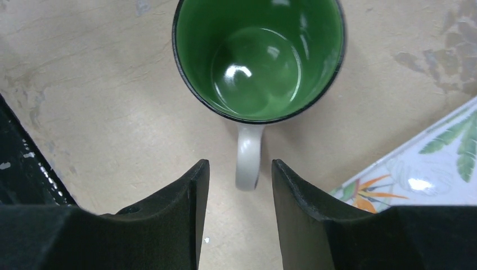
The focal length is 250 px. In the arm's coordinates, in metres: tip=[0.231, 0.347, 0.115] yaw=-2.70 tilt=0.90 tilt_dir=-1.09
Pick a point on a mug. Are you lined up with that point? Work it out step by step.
Mug: at (259, 48)
Where the gripper would land, going straight down: (241, 162)
Error right in the picture ≈ 0.013 m
Error up in the picture ≈ 0.101 m
Picture right, in the arm's axes = (cos(yaw), sin(yaw)) = (cos(-2.70), sin(-2.70)) = (-0.904, -0.427)
Picture up, in the arm's axes = (-sin(yaw), cos(yaw)) = (0.427, -0.904)
Move = error right × picture right + error up × picture up = 0.013 × (-0.904, -0.427) + 0.101 × (0.427, -0.904) = (0.031, -0.097) m
New position = tip + move = (0.231, 0.347) + (0.031, -0.097) = (0.262, 0.250) m
Length of the move = √(0.031² + (-0.097)²) = 0.102 m
Lined up (within 0.02 m)? 0.102 ≥ 0.02, so no
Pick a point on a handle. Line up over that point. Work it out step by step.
Handle: at (251, 131)
Where the gripper would land, going straight down: (241, 162)
Error right in the picture ≈ 0.006 m
Error up in the picture ≈ 0.020 m
Picture right, in the arm's axes = (cos(yaw), sin(yaw)) = (cos(-2.70), sin(-2.70)) = (-0.904, -0.427)
Picture up, in the arm's axes = (-sin(yaw), cos(yaw)) = (0.427, -0.904)
Move = error right × picture right + error up × picture up = 0.006 × (-0.904, -0.427) + 0.020 × (0.427, -0.904) = (0.003, -0.021) m
New position = tip + move = (0.231, 0.347) + (0.003, -0.021) = (0.234, 0.326) m
Length of the move = √(0.003² + (-0.021)²) = 0.021 m
Already lined up (within 0.02 m)? 0.021 ≥ 0.02, so no
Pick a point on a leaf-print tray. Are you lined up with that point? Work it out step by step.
Leaf-print tray: at (424, 174)
Where the gripper would land, going straight down: (241, 162)
Error right in the picture ≈ 0.178 m
Error up in the picture ≈ -0.020 m
Picture right, in the arm's axes = (cos(yaw), sin(yaw)) = (cos(-2.70), sin(-2.70)) = (-0.904, -0.427)
Picture up, in the arm's axes = (-sin(yaw), cos(yaw)) = (0.427, -0.904)
Move = error right × picture right + error up × picture up = 0.178 × (-0.904, -0.427) + (-0.020) × (0.427, -0.904) = (-0.169, -0.058) m
New position = tip + move = (0.231, 0.347) + (-0.169, -0.058) = (0.062, 0.289) m
Length of the move = √((-0.169)² + (-0.058)²) = 0.179 m
Lined up (within 0.02 m)? 0.179 ≥ 0.02, so no
